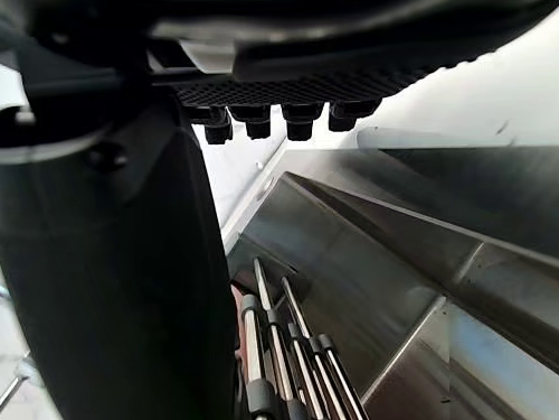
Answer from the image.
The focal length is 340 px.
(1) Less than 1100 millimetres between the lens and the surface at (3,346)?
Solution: Yes.
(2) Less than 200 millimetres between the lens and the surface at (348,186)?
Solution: Yes.
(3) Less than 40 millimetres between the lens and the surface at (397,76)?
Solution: No.
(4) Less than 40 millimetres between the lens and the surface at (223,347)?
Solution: No.
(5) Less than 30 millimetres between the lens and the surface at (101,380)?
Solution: No.
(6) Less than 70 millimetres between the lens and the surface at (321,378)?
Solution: No.
